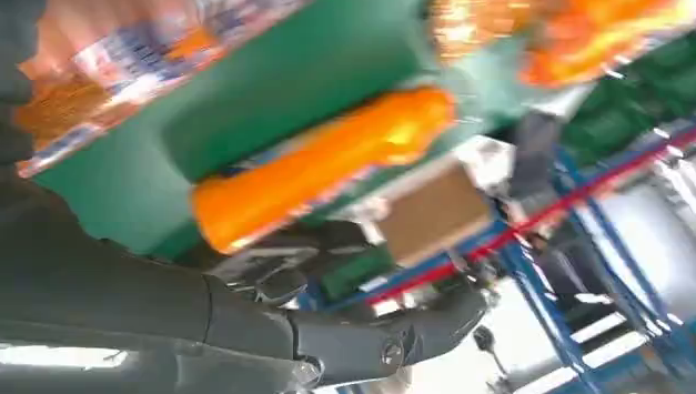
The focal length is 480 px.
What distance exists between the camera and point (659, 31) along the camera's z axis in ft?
1.517

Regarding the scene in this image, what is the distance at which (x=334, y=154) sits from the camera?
1.493 ft

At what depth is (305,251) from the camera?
2.489ft

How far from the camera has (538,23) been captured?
0.425 meters

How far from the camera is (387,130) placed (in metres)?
0.458

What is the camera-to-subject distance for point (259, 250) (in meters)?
0.658

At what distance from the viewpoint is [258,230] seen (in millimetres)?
469

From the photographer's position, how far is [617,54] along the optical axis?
483mm

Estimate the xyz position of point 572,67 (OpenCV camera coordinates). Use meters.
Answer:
(0.218, -0.126, 0.458)

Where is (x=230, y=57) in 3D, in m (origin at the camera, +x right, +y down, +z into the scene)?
(-0.080, -0.095, 0.327)

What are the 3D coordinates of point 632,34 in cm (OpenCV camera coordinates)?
(26.6, -15.2, 43.7)

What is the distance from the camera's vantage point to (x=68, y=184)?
37.9 cm
